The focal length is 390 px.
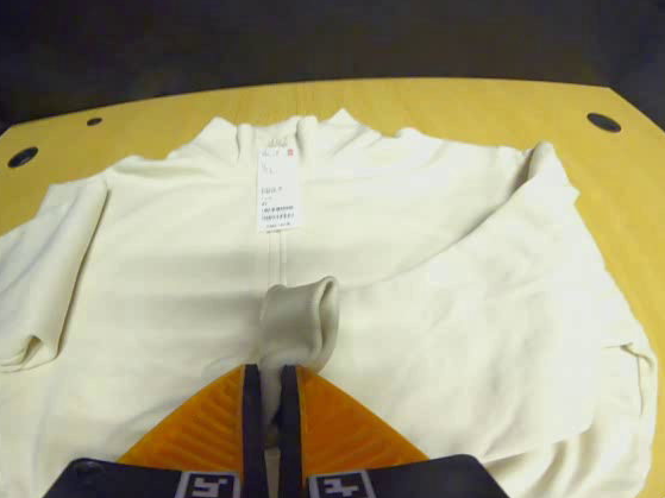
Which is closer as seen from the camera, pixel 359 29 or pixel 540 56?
pixel 359 29

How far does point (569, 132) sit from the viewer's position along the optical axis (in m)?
0.42

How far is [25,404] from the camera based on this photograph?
0.17 m

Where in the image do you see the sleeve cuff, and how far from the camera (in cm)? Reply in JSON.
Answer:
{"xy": [300, 322], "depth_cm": 16.3}

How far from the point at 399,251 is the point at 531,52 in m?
0.48

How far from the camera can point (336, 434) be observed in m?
0.10

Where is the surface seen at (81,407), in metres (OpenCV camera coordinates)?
(-0.147, 0.119, 0.183)

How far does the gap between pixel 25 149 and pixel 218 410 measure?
22.01 inches

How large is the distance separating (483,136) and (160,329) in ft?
1.31

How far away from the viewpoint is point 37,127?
45.9 centimetres

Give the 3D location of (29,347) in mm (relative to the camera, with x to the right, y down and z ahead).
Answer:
(-205, 89, 199)

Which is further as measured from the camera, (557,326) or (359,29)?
(359,29)

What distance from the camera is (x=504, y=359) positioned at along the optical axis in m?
0.20

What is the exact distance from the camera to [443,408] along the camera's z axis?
193mm

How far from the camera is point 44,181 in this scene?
0.35 m

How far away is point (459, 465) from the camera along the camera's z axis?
0.239ft

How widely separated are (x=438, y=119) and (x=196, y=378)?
0.40 m

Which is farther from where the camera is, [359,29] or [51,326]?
[359,29]
